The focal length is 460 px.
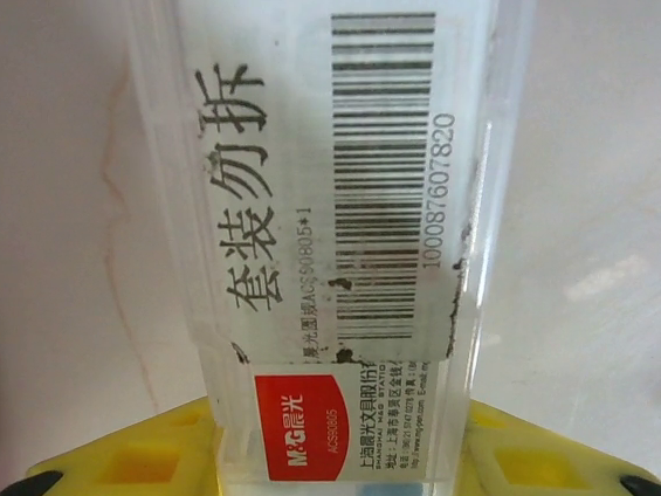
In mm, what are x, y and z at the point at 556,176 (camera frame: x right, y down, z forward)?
(50, -16, 102)

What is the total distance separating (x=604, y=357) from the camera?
0.368 ft

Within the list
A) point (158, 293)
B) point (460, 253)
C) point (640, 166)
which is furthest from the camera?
point (158, 293)

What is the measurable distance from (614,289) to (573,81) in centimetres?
4.9

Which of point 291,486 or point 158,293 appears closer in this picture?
point 291,486

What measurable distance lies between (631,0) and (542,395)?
0.092 metres

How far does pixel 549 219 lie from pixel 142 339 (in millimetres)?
117

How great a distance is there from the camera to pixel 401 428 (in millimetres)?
69

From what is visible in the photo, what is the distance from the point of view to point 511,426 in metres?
0.077

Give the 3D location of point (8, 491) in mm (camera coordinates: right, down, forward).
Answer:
(-42, 32, 59)

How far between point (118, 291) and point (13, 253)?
0.116 ft

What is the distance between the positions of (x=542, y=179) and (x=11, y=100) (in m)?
0.136

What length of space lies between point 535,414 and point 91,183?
0.135m

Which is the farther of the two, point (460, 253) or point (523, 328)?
point (523, 328)

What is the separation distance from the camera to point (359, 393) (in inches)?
2.60

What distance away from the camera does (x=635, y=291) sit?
106 millimetres

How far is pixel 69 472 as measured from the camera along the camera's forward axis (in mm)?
64

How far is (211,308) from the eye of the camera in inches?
2.49

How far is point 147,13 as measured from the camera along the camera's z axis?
0.166ft

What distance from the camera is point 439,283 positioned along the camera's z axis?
60 mm

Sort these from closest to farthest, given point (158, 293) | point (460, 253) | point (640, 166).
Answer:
point (460, 253) < point (640, 166) < point (158, 293)

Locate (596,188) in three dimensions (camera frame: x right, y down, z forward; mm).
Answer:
(59, -13, 101)

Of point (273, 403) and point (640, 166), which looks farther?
point (640, 166)
